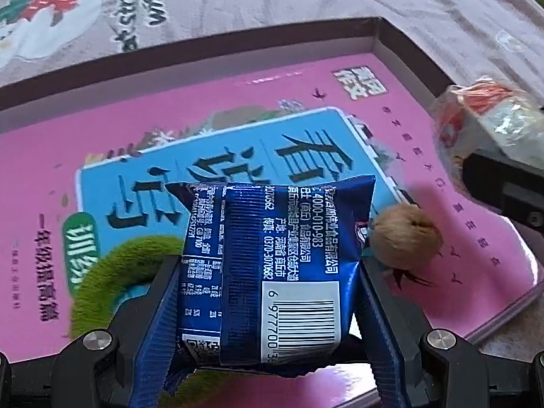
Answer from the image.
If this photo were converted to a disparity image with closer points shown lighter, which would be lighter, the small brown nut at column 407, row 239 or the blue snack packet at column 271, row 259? the blue snack packet
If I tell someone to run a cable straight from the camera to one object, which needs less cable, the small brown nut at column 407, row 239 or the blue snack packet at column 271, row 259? the blue snack packet
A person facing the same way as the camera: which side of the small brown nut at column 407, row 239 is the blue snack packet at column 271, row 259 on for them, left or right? left
